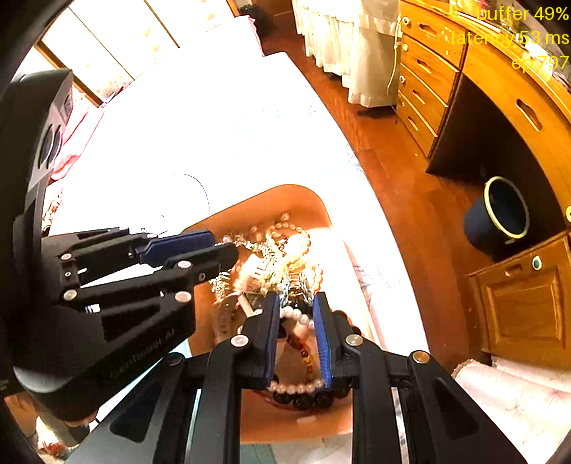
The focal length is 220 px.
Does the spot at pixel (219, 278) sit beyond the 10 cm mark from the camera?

Yes.

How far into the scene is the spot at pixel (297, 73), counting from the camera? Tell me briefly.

It's about 29.1 cm away.

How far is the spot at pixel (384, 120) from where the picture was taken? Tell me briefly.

Maybe 99.8 cm.

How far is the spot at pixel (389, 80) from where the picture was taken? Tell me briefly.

80.1 cm from the camera.

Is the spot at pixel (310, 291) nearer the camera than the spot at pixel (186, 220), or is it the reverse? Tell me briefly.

It's the spot at pixel (310, 291).

